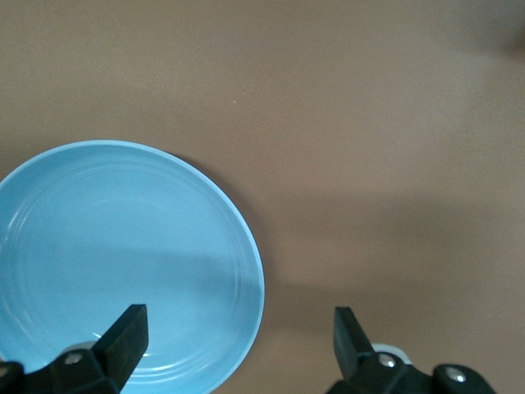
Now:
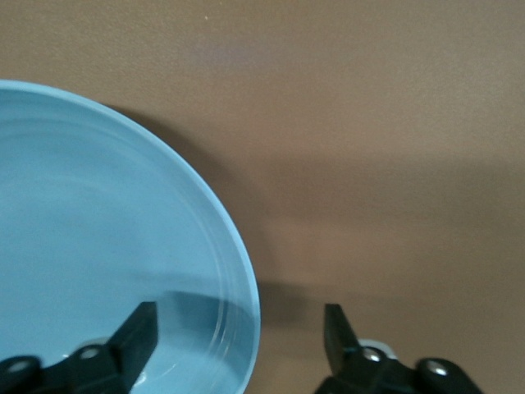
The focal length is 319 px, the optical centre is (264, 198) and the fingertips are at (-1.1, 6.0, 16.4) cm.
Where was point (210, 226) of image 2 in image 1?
[233, 231]
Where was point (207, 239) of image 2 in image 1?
[231, 240]
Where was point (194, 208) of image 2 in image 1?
[222, 219]
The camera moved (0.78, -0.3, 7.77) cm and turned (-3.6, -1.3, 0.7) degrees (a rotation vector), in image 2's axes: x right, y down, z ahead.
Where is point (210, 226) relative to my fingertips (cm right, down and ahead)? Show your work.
In image 1: (233, 231)
Lens distortion: small
Corrected for the turn = (233, 231) rotated by (3.6, 1.3, -0.7) degrees = (241, 211)
Disparity in x = 241 - 210 = 31 px
Pixels from centre = 241 - 264 = -23 px
Depth = (focal length × move right - pixels from centre × move ahead) / disparity = (319 × 0.78 - (-23) × 7.77) / 31 = (248.82 - (-178.71)) / 31 = 427.53 / 31 = 13.8 cm
Right of the camera = (x - centre x) × depth / focal length = (210 - 264) × 13.8 / 319 = -2.3 cm
Down from the camera = (y - centre y) × depth / focal length = (226 - 198) × 13.8 / 319 = 1.2 cm
Offset = (right, down, depth) - fingertips = (-2.3, 1.2, 13.8) - (-1.1, 6.0, 16.4) = (-1.2, -4.8, -2.6) cm
Between the fingers? no
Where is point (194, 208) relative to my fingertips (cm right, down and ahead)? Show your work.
In image 1: (222, 219)
Lens distortion: small
Corrected for the turn = (222, 219) rotated by (3.6, 1.3, -0.7) degrees = (230, 199)
Disparity in x = 230 - 194 = 36 px
Pixels from centre = 230 - 264 = -34 px
Depth = (focal length × move right - pixels from centre × move ahead) / disparity = (319 × 0.78 - (-34) × 7.77) / 36 = (248.82 - (-264.18)) / 36 = 513 / 36 = 14.2 cm
Right of the camera = (x - centre x) × depth / focal length = (194 - 264) × 14.2 / 319 = -3.1 cm
Down from the camera = (y - centre y) × depth / focal length = (208 - 198) × 14.2 / 319 = 0.4 cm
Offset = (right, down, depth) - fingertips = (-3.1, 0.4, 14.2) - (-1.1, 6.0, 16.4) = (-2.0, -5.6, -2.2) cm
Between the fingers? no
